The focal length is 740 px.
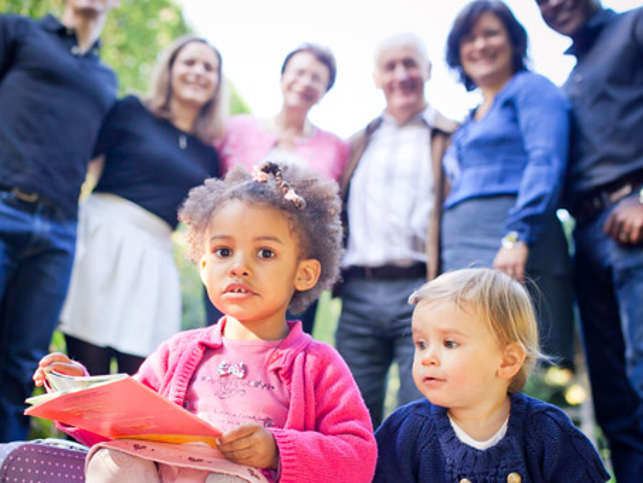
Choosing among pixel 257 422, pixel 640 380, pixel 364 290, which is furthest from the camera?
pixel 364 290

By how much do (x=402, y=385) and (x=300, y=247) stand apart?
3.89 feet

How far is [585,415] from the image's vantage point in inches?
396

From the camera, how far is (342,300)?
302 cm

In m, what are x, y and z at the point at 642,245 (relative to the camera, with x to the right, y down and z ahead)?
(1.07, 0.01, 2.58)

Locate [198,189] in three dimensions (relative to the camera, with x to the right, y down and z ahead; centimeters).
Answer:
(-34, -14, 200)

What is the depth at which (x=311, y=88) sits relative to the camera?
3.25 metres

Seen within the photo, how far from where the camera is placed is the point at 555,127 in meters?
2.70

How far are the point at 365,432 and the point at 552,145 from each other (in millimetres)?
1478

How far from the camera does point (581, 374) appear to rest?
1003 centimetres

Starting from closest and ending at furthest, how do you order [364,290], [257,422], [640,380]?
[257,422] → [640,380] → [364,290]

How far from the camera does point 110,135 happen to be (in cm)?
320

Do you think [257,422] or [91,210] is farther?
[91,210]

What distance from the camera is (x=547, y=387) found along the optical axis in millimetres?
10564

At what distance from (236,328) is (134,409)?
49 cm

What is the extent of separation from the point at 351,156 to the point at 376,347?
2.87 ft

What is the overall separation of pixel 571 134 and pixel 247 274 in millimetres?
1685

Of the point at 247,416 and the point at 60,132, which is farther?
the point at 60,132

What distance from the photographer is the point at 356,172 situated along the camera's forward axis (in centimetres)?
318

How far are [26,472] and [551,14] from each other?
2.58 m

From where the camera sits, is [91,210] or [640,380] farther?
[91,210]

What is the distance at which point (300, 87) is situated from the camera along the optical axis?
10.6 feet

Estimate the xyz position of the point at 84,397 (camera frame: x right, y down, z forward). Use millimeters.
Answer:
(-432, 283, 1305)
